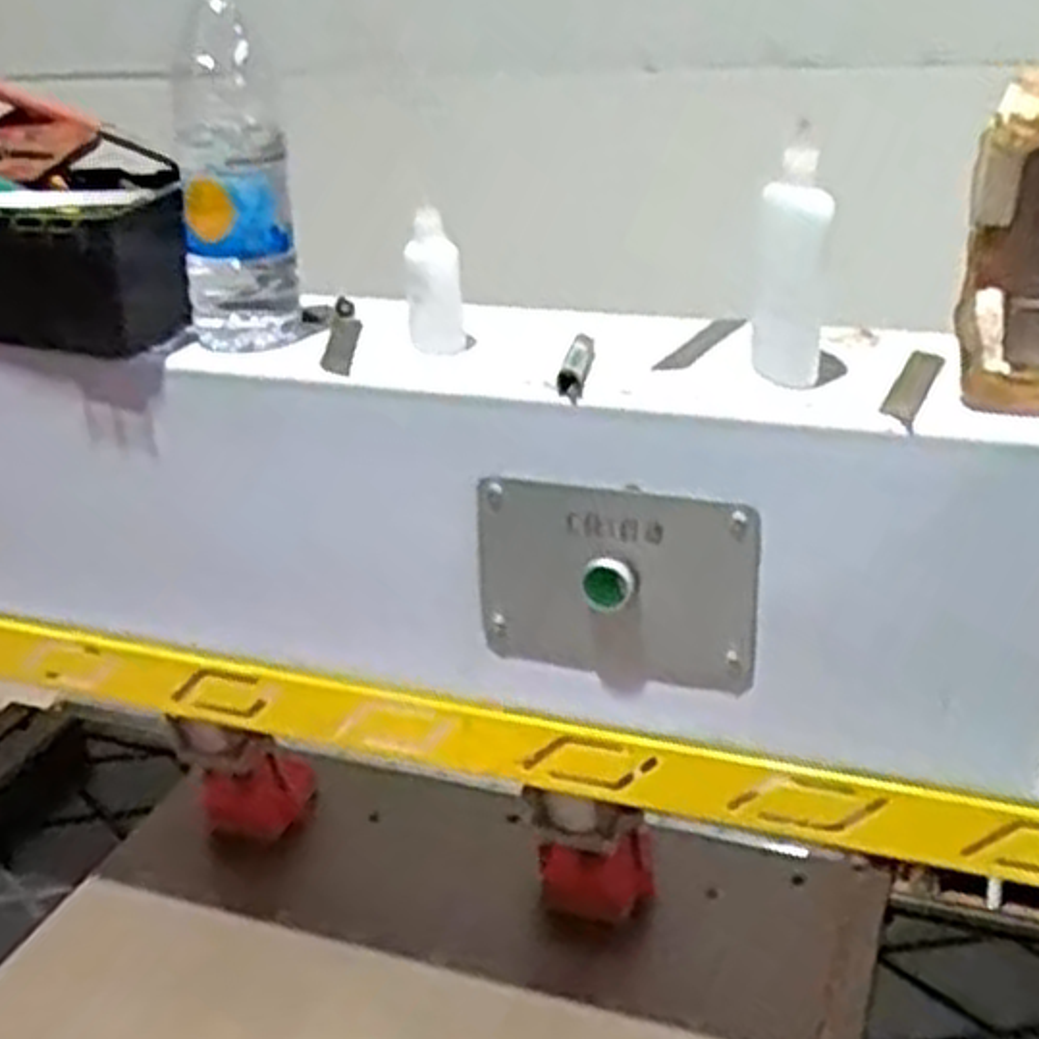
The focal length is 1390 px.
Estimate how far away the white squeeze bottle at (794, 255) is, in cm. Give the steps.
Edges: (804, 119), (777, 385)
Real size ≈ 13.3 cm
Apparent size = √((804 − 777)² + (385 − 119)²) = 267 px
Distance from the camera = focal length × real size ÷ apparent size = 1390 × 13.3 ÷ 267 = 69.2 cm
